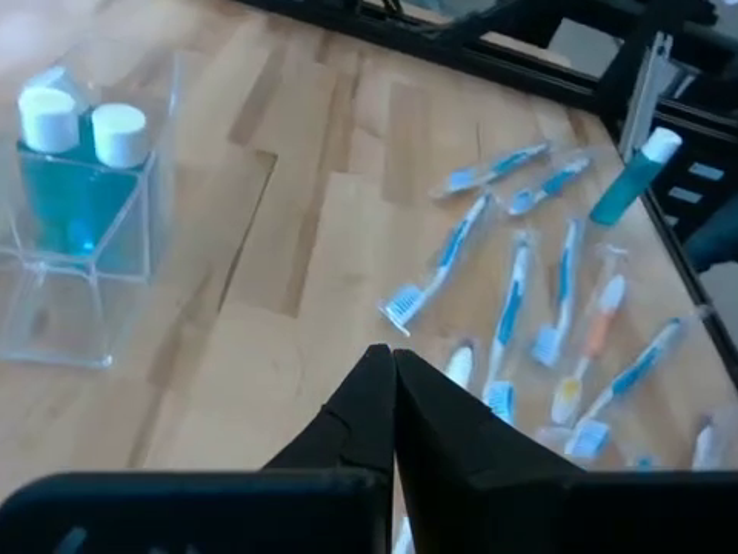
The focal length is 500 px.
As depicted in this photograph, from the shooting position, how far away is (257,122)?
0.42 m

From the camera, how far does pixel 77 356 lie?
23.8cm

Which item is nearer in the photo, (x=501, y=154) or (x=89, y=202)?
(x=89, y=202)

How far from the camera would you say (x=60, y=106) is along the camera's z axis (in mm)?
213

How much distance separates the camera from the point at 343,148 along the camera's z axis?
16.93 inches

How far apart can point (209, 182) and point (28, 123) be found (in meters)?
0.15

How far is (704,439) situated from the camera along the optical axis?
311mm

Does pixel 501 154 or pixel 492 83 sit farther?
pixel 492 83

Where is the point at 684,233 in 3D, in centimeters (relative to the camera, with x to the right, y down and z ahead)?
(46.4, -6.4, 75.1)

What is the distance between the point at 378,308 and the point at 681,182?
0.59m

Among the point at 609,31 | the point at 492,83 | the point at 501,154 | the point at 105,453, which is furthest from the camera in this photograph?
the point at 609,31

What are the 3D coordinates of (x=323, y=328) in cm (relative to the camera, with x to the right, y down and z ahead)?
(-2.7, 3.0, 29.4)

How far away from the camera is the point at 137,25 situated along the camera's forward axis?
0.47m

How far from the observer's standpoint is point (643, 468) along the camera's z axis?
0.29 metres

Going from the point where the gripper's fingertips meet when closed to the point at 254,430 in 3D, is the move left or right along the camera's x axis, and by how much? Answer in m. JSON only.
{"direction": "left", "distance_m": 0.061}

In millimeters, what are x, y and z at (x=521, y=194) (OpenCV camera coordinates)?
(131, -71, 436)

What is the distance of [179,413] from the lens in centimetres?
23.5

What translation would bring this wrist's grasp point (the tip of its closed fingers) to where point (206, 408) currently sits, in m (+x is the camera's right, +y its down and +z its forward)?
(-0.085, 0.045, 0.130)

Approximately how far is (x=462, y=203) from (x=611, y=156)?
10.12 inches

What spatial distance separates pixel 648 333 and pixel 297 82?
37.7 cm

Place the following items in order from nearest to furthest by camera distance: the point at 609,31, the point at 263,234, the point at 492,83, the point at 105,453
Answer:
the point at 105,453, the point at 263,234, the point at 492,83, the point at 609,31

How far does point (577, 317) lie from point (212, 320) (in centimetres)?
25.2

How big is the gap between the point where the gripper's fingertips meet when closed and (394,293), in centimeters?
22.1

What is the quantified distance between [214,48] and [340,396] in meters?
0.50

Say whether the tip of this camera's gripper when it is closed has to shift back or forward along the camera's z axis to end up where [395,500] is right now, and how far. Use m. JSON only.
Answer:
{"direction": "forward", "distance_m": 0.126}

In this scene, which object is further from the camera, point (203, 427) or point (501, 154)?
point (501, 154)

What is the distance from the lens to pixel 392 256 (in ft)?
1.16
